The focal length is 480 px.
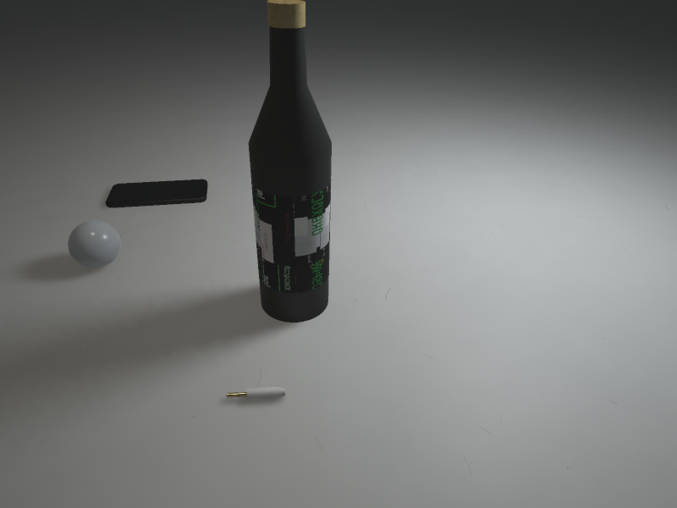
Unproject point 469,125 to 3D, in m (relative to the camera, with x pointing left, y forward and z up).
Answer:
(-0.290, 1.063, 0.284)

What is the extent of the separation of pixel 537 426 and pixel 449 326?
5.30 inches

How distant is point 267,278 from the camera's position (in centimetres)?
49.1

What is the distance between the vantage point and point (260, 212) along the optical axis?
0.45m

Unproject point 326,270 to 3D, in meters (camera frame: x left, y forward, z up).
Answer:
(0.013, 0.503, -0.017)

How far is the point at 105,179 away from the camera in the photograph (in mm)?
788

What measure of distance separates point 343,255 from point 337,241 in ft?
0.11

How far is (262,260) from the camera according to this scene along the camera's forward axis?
1.586 feet

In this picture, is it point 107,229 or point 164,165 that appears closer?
point 107,229

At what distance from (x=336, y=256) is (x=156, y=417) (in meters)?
0.29

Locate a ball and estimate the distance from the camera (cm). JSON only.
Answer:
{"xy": [94, 244], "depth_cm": 55.0}

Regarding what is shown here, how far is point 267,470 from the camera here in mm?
371

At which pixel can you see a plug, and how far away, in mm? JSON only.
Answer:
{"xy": [260, 393], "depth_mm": 422}

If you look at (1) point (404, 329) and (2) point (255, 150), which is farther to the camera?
(1) point (404, 329)

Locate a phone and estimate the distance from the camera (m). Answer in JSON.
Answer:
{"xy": [157, 193], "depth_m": 0.733}

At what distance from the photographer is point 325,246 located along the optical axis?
48.3cm

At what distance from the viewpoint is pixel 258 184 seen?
0.43 meters

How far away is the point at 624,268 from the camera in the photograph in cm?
61.4

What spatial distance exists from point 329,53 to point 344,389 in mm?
1457

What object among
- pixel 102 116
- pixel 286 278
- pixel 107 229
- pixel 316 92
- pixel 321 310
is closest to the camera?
pixel 286 278

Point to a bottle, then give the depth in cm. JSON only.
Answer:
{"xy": [291, 178], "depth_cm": 41.9}
